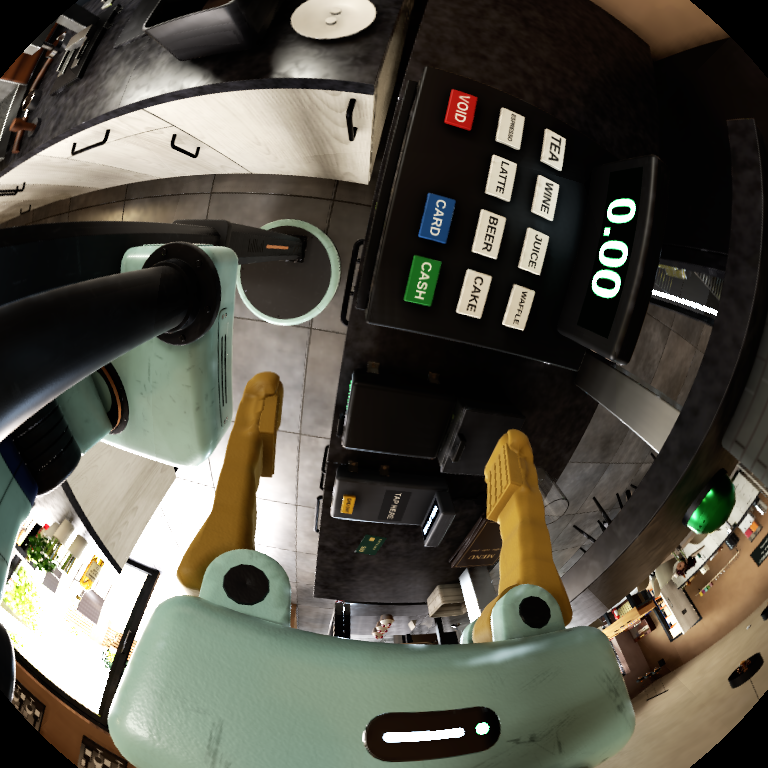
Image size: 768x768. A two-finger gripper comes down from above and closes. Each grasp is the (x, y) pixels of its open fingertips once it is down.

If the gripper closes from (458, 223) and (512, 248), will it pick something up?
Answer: Yes

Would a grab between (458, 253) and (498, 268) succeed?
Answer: No

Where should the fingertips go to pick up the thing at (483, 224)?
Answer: [[465, 227], [506, 242]]

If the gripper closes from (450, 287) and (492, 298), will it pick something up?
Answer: Yes

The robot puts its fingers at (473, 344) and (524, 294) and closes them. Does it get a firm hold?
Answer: No

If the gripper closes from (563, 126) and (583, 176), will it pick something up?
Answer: No

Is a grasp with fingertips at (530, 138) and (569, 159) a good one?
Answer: Yes

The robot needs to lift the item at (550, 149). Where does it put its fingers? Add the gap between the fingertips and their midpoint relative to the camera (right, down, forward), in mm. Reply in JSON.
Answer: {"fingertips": [[533, 142], [567, 160]], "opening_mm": 52, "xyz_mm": [199, -278, 235]}

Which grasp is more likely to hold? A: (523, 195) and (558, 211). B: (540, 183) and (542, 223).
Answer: A

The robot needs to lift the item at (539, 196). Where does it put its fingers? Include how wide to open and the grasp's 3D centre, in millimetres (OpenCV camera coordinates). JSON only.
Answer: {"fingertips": [[524, 190], [559, 206]], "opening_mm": 51, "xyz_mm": [185, -216, 263]}

